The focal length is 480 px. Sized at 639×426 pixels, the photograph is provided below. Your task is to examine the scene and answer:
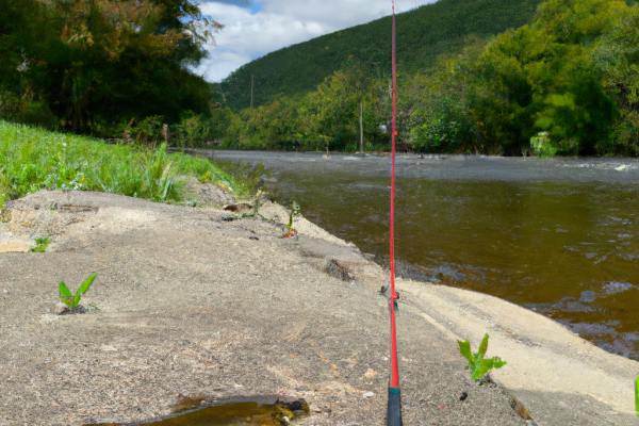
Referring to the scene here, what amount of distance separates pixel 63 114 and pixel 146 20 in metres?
3.97

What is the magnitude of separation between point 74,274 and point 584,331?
12.6 ft

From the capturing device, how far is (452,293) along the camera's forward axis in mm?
4609

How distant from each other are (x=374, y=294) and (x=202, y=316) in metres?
1.38

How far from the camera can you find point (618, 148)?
24.8 meters

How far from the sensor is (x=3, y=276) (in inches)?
108

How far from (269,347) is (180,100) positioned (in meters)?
16.3

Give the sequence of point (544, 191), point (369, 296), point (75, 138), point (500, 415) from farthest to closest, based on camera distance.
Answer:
point (544, 191), point (75, 138), point (369, 296), point (500, 415)

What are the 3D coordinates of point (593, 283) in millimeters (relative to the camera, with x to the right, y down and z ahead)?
(2842, 734, 4977)

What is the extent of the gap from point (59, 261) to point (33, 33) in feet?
44.0

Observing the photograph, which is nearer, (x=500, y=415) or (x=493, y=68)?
(x=500, y=415)

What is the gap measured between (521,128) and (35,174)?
2667cm

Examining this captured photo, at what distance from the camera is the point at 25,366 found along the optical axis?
1716 mm

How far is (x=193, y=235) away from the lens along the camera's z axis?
12.8ft

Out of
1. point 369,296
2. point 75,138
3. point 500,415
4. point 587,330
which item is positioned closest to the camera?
point 500,415

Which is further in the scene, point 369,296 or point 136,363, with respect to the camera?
point 369,296

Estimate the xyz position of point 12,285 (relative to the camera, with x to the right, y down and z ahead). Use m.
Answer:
(-1.68, 0.40, 2.62)

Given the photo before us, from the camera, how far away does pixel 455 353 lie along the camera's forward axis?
7.43 feet

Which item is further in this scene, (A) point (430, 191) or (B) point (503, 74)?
(B) point (503, 74)

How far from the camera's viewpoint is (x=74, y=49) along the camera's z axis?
45.0 feet

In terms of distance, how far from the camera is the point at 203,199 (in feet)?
21.9

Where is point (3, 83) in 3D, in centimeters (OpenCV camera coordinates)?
(-896, -367, 1362)

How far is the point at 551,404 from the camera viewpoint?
2.17 meters
